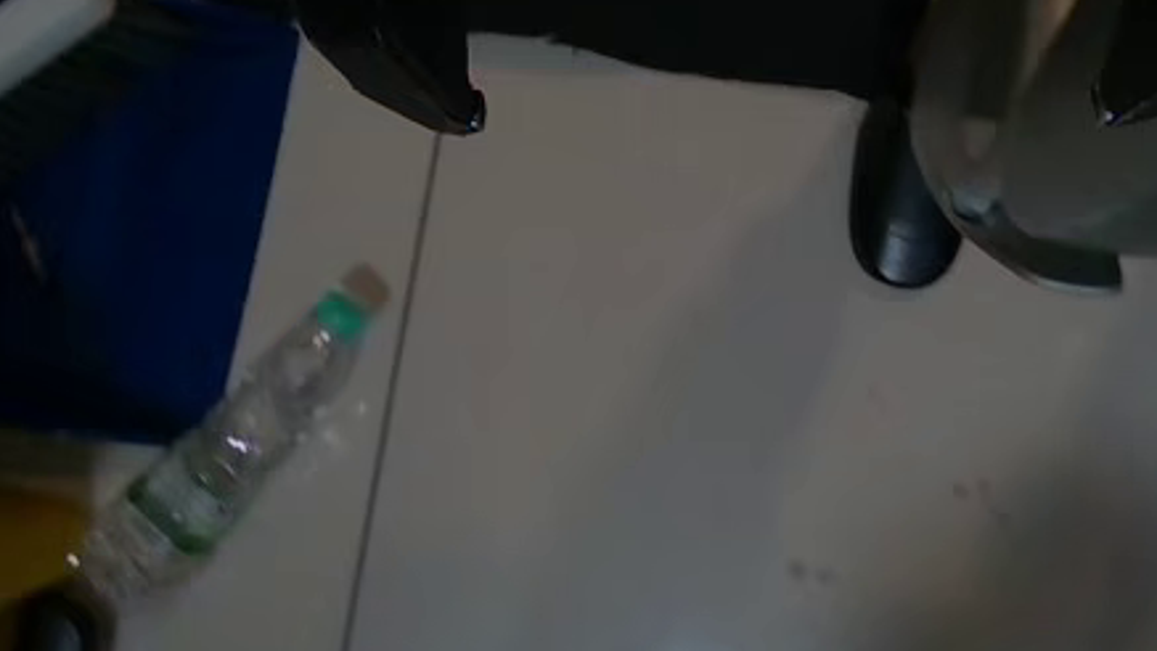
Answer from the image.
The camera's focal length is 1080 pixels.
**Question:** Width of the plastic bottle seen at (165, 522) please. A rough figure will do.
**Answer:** 0.05 meters

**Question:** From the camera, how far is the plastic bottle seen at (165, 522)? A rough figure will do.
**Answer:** 0.59 meters

